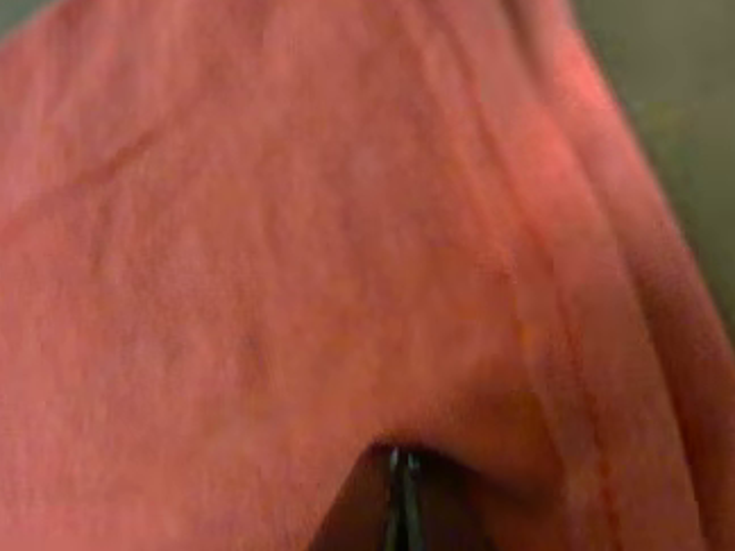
Input: Which way to the orange-red cloth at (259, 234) from the tool tip, left or right?
Output: left
Input: How far in the gripper's pointing direction does the orange-red cloth lie beyond the fingertips, in inches? Roughly is fine.
Output: roughly 1 inch
